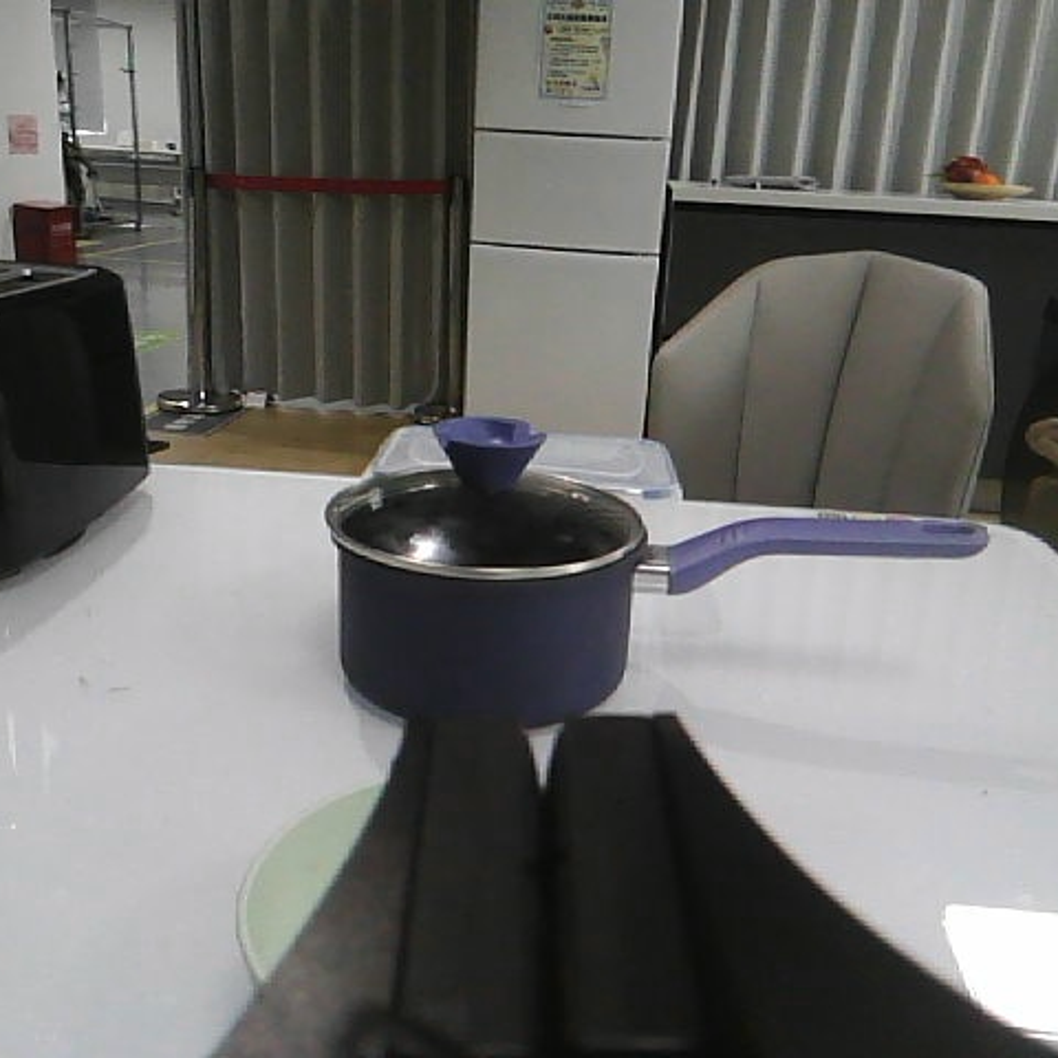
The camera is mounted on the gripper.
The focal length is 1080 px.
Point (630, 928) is 22.5 cm above the work surface.
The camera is 28.1 cm above the work surface.
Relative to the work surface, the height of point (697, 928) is 22.6 cm.
